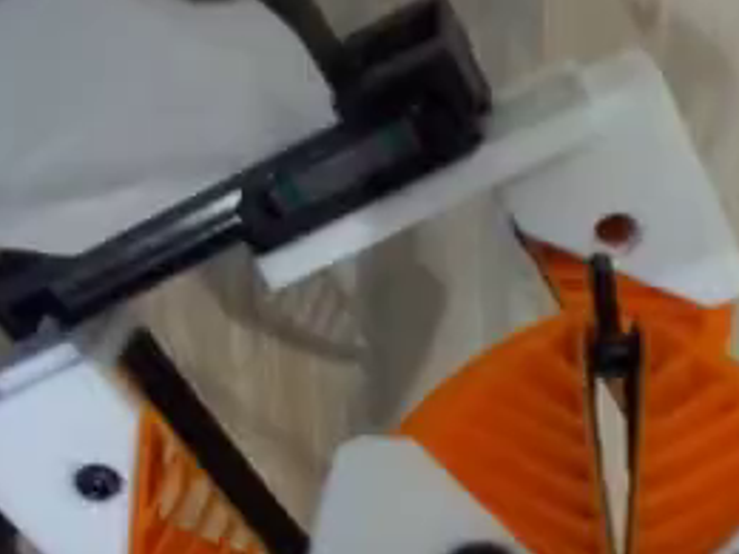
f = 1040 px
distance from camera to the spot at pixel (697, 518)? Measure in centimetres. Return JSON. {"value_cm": 12.9}
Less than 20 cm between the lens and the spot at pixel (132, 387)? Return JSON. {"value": false}
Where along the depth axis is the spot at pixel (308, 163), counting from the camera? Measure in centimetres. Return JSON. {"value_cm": 19.6}
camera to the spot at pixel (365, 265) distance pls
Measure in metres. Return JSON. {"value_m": 0.417}
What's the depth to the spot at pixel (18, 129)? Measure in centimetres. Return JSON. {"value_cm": 14.5}
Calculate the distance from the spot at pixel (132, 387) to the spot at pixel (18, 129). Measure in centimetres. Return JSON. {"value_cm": 11.2}
